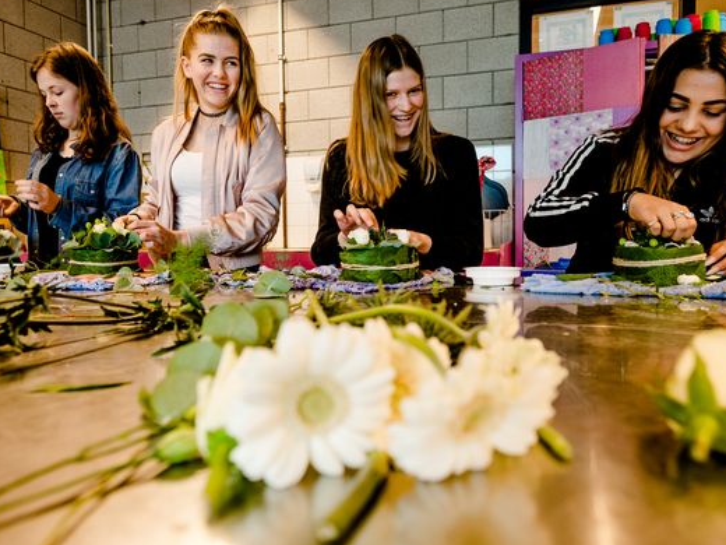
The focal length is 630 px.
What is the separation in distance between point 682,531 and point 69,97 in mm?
2523

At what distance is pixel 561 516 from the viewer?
0.26 metres

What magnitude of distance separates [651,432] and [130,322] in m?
0.66

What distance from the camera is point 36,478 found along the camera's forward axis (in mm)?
288

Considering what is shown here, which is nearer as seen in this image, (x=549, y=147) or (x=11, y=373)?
(x=11, y=373)

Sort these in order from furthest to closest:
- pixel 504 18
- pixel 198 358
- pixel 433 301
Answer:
pixel 504 18 → pixel 433 301 → pixel 198 358

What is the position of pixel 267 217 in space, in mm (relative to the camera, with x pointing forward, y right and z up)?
(2071, -315, 181)

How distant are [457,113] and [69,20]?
110 inches

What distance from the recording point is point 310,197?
4.02 meters

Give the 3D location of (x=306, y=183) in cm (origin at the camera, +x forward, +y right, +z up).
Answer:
(402, -36, 56)

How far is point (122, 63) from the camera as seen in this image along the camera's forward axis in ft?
14.7

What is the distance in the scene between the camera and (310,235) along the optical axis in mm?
4052

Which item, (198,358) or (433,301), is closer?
(198,358)

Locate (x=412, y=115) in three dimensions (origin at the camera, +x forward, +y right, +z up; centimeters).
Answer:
(215, 17, 54)

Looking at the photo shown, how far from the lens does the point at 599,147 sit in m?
1.88

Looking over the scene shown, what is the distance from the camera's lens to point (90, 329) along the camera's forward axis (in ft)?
2.69

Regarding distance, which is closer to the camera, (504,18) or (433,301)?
(433,301)

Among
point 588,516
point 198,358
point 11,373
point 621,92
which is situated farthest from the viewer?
point 621,92

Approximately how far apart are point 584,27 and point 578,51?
0.51 metres

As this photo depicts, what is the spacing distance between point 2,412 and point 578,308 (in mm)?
846

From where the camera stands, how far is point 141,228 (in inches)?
63.9

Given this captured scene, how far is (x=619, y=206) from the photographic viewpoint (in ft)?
5.28

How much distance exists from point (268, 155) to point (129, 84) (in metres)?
2.79
